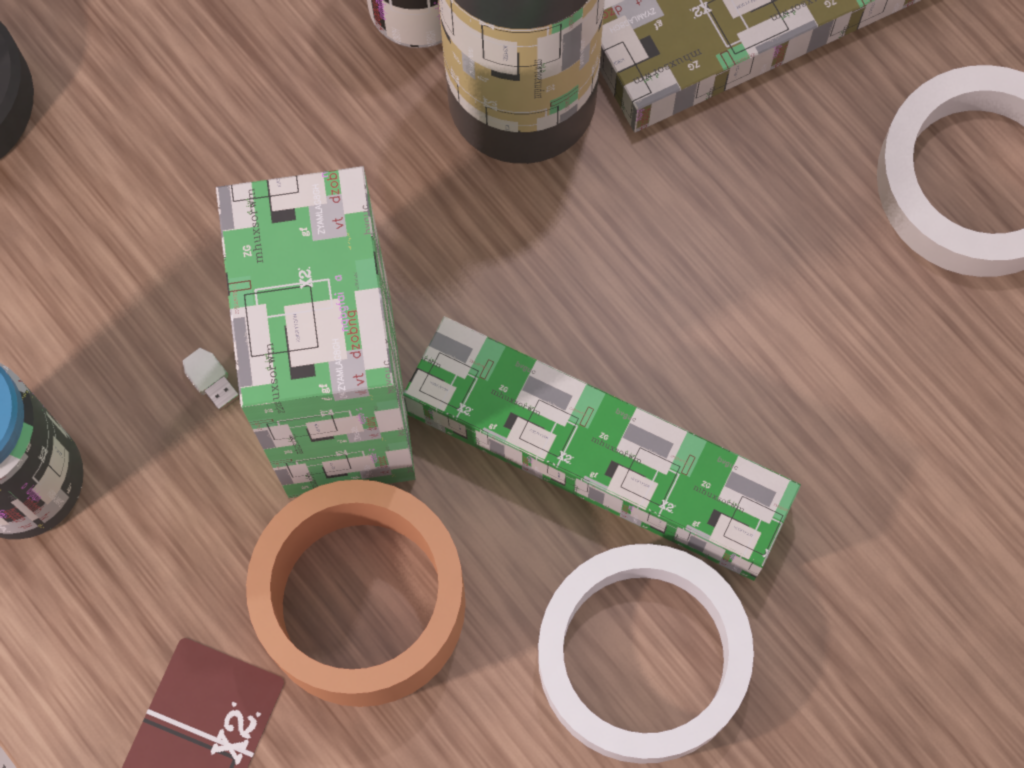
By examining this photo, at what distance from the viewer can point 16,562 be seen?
940 millimetres

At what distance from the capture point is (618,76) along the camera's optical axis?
977 mm

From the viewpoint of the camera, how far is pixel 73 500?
3.072 feet

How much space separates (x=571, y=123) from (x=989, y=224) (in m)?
0.215

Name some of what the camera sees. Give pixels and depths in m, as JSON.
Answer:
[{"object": "plug", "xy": [209, 378], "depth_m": 0.957}]

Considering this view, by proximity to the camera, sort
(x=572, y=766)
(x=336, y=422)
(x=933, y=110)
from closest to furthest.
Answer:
1. (x=336, y=422)
2. (x=572, y=766)
3. (x=933, y=110)

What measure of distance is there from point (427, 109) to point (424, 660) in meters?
0.292

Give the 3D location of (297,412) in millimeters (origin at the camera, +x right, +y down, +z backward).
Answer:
(-88, 12, -809)

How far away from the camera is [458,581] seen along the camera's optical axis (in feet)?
2.909

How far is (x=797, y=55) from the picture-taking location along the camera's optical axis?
1.007 metres

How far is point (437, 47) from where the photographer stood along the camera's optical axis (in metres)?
1.013

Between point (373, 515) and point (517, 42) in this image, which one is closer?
point (517, 42)

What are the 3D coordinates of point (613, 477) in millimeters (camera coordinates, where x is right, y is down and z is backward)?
(47, 43, -909)

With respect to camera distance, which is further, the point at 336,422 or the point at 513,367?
the point at 513,367

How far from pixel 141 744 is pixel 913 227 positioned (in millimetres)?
444

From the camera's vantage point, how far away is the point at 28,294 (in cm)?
97.7

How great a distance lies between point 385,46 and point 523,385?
20.9 cm

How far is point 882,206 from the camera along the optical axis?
0.987 metres
